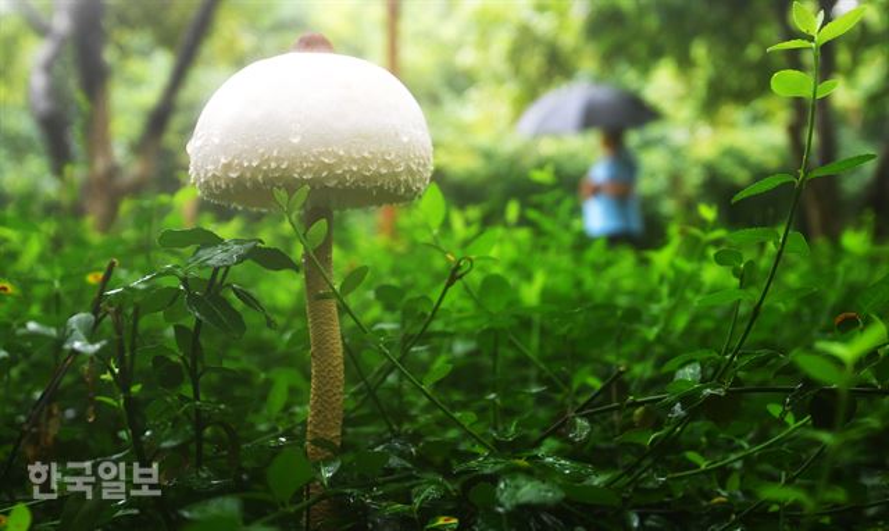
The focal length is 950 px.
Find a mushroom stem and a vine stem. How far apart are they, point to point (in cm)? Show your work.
Mushroom stem: at (322, 348), depth ≈ 41.9 cm
Vine stem: at (764, 289), depth ≈ 35.7 cm
Difference across the image ≈ 17.7 cm
Depth difference = 41.9 - 35.7 = 6.2 cm
Distance = √(difference across the image² + depth difference²) = √(17.7² + 6.2²) = 18.8 cm
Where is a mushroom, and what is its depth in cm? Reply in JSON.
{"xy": [321, 154], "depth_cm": 37.9}
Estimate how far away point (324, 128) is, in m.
0.379
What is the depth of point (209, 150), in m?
0.390
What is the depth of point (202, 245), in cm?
37.2
